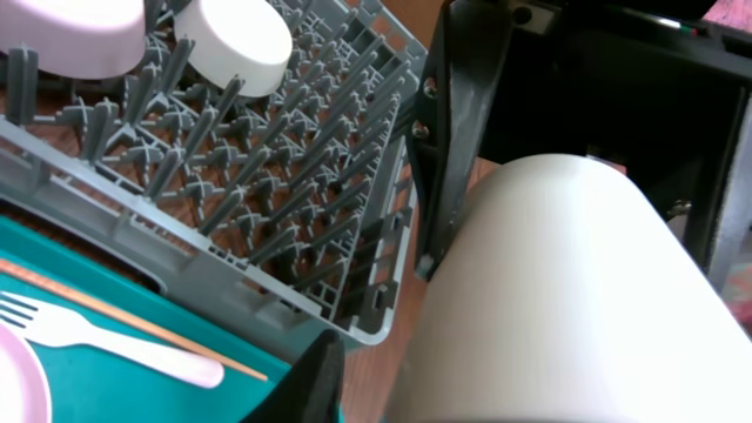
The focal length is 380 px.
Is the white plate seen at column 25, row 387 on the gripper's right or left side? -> left
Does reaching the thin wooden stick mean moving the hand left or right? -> left
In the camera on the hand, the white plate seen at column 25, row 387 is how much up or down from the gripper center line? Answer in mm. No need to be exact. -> down by 127 millimeters
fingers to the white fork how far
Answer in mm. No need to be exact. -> 276 millimeters
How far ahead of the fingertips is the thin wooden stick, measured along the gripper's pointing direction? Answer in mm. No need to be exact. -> 142 millimeters
